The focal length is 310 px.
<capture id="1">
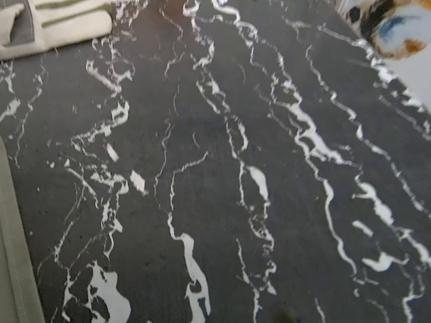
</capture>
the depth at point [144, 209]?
20.9 centimetres

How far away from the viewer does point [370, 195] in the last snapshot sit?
24.5 centimetres

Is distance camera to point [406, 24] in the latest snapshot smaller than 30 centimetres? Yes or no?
no

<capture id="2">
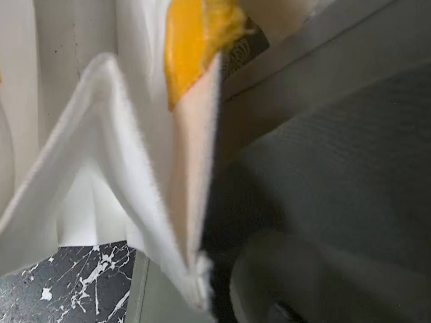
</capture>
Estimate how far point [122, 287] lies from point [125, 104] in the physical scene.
24.6 centimetres

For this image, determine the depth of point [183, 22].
10.1 centimetres

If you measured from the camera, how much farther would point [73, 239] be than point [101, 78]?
18.8 centimetres

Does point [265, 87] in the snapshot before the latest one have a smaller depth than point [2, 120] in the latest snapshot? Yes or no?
no

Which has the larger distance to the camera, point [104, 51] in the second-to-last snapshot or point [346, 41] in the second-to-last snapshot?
point [346, 41] in the second-to-last snapshot

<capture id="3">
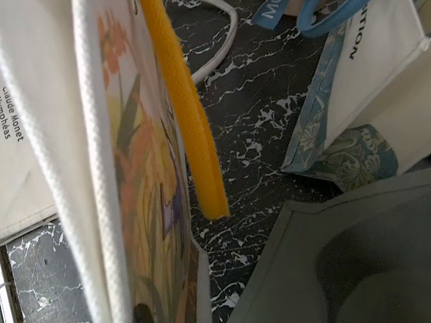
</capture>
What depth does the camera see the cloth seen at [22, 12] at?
5.2 centimetres

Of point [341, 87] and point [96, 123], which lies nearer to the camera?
point [96, 123]

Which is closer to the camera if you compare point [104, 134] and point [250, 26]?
point [104, 134]

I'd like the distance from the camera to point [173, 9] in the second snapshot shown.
10.7 centimetres

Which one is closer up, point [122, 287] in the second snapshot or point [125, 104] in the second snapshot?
point [125, 104] in the second snapshot

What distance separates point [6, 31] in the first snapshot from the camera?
29.2 centimetres

